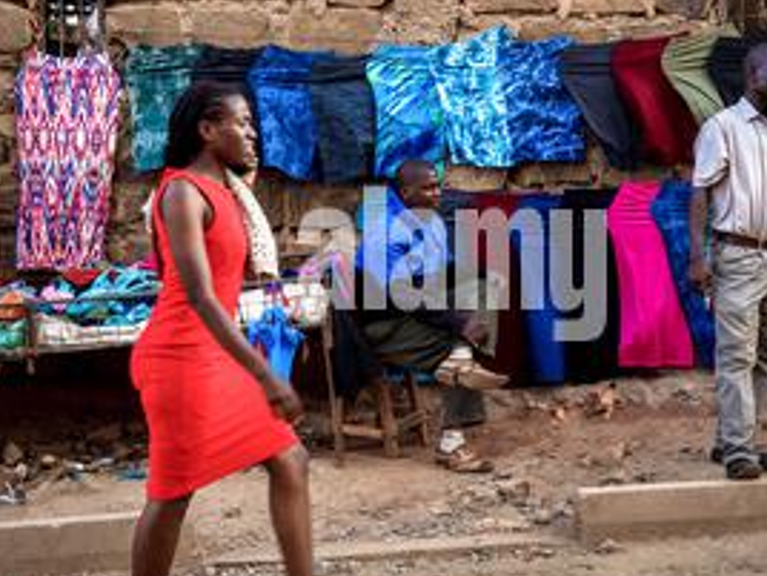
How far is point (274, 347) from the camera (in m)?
6.480
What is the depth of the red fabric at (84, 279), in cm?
713.3
